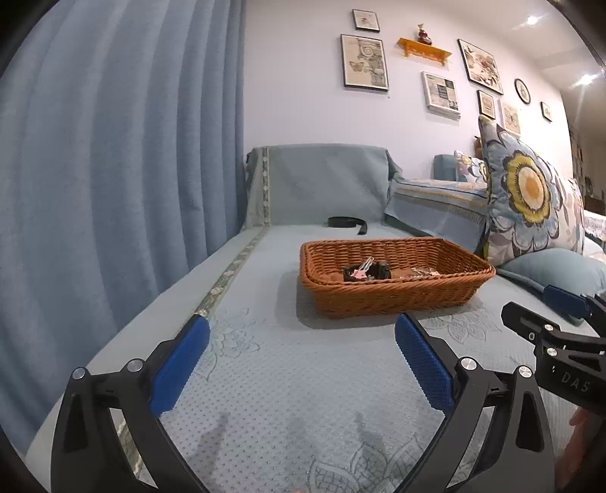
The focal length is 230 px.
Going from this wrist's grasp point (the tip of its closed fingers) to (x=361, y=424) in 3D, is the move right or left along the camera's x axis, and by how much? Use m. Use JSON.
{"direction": "right", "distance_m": 0.046}

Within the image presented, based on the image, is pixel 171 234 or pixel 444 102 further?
pixel 444 102

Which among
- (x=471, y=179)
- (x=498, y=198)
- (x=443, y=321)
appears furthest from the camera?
(x=471, y=179)

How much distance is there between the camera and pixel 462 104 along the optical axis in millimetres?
1189

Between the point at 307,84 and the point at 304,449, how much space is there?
160.5cm

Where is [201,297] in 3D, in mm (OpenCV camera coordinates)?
(-175, 80, 370)

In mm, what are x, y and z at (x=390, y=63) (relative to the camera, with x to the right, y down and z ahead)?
(605, -1291, 1133)

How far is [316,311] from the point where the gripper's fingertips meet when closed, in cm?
18.9

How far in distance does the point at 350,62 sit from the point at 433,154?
0.830m

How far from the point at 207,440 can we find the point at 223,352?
11.5 cm

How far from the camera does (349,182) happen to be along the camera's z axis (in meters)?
1.188

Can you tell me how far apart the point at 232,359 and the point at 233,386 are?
40mm

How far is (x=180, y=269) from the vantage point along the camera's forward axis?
0.617 metres

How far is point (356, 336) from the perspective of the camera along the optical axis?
0.827 feet

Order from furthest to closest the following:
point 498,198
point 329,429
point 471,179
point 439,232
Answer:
1. point 471,179
2. point 439,232
3. point 498,198
4. point 329,429

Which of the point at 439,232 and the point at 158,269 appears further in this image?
the point at 439,232

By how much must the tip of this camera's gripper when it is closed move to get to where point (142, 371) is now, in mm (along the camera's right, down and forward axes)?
(-53, 5, -75)

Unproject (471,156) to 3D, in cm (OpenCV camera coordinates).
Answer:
(126.6, -71.0, 130.1)

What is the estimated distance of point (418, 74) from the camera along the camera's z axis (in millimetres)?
1146

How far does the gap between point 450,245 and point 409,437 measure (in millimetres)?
358

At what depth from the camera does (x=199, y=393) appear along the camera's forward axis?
0.561 feet

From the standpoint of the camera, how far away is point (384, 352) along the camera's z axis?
0.219 meters

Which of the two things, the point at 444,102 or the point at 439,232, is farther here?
the point at 444,102

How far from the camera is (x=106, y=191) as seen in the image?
32.7 cm

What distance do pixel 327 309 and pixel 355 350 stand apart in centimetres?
7.2

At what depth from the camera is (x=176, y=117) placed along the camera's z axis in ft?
1.728

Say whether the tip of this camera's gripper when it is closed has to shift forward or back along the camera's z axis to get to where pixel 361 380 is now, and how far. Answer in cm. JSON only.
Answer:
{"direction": "forward", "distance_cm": 5.5}
